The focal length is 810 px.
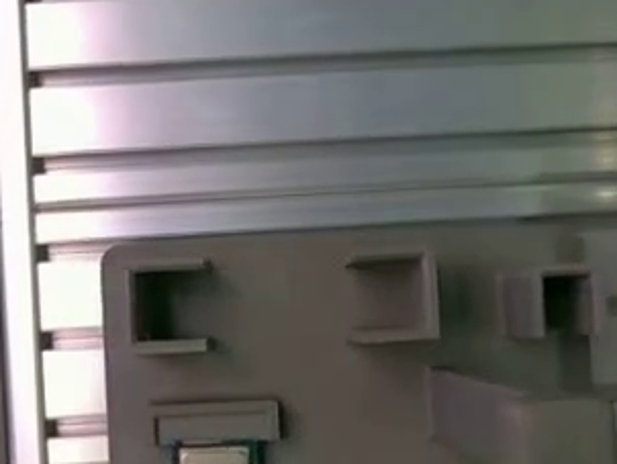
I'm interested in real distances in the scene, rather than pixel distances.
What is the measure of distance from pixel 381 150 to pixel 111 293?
14.0 centimetres

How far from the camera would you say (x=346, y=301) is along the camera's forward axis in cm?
36.5

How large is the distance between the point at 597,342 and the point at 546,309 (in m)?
0.038

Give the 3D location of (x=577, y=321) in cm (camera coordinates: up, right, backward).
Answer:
(-3.8, 11.4, -35.0)

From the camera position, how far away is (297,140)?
377 millimetres

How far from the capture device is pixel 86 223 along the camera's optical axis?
36.6 centimetres

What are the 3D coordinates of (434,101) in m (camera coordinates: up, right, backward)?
(0.060, 0.058, -0.385)

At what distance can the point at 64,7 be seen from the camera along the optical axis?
37.3cm

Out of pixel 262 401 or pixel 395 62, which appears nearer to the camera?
pixel 262 401

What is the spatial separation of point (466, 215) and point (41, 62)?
20.8 centimetres

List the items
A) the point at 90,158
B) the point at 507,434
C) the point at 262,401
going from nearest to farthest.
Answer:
1. the point at 507,434
2. the point at 262,401
3. the point at 90,158

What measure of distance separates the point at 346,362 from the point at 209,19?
170mm

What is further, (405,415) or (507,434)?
(405,415)

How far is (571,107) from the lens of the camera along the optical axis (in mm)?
390

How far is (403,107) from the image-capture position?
0.383 metres

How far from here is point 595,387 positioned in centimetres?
38.1

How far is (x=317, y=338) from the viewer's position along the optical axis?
0.363 metres

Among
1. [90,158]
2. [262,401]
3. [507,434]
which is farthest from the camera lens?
[90,158]

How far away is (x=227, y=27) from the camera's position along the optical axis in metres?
0.379

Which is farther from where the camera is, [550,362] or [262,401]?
[550,362]

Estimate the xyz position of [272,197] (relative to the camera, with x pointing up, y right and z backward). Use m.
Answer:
(0.016, -0.017, -0.375)

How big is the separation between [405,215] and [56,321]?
0.167 meters

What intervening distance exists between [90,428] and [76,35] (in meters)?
0.180
